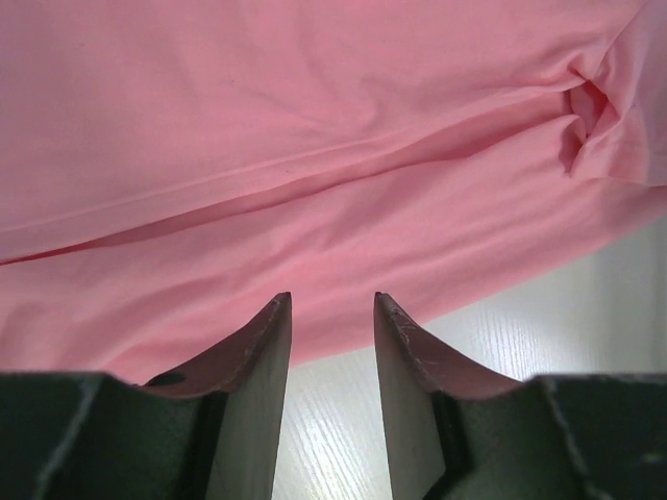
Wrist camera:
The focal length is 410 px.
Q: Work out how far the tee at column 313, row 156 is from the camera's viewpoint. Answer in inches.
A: About 8 inches
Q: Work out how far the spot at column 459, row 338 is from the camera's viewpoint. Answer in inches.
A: About 11 inches
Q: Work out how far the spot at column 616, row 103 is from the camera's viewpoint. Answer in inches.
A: About 10 inches
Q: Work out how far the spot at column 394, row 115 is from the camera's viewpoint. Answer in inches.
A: About 9 inches
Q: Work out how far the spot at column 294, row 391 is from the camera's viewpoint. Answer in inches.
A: About 10 inches
